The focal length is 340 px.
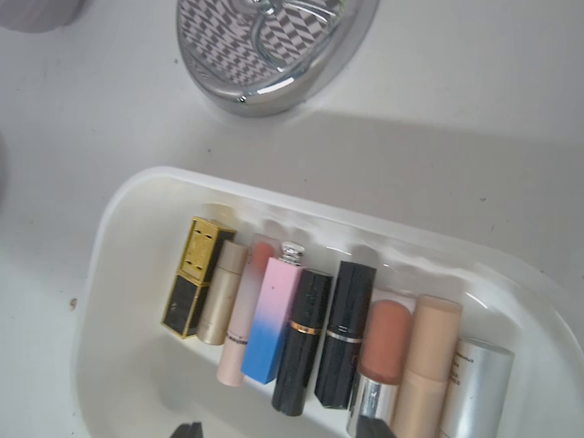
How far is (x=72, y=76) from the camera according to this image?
1.073 feet

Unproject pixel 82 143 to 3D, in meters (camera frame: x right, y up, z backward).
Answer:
(-0.202, 0.067, -0.311)

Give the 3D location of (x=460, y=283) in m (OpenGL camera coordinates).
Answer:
(0.088, -0.033, -0.187)

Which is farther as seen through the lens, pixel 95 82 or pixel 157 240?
pixel 95 82

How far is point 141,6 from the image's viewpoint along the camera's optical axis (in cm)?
30.0

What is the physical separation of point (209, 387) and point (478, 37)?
261 mm

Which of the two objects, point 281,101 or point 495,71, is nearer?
point 495,71

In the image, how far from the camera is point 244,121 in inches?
9.67

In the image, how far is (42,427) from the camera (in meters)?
0.290

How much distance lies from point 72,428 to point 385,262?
307mm

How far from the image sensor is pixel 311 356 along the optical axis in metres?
0.195

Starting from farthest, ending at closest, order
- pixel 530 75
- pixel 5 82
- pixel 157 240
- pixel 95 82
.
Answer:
pixel 5 82
pixel 95 82
pixel 157 240
pixel 530 75

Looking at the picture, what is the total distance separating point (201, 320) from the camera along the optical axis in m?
0.219

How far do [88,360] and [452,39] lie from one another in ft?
0.932

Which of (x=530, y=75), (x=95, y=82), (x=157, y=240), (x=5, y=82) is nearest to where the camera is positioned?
(x=530, y=75)

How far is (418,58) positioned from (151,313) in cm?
23.6

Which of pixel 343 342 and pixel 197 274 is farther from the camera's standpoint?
pixel 197 274

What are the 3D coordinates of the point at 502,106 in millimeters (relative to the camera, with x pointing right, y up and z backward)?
(108, 54, -192)

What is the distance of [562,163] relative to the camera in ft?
0.589

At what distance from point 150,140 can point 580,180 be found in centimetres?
27.7

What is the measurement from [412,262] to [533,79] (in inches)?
4.12

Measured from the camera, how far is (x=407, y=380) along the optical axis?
6.81 inches

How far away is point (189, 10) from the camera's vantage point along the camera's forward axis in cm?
25.0
